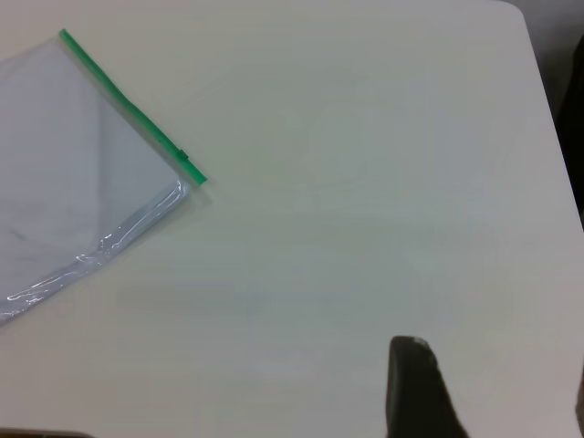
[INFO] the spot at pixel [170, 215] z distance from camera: 22.2 inches
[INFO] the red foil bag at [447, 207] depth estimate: red foil bag not found
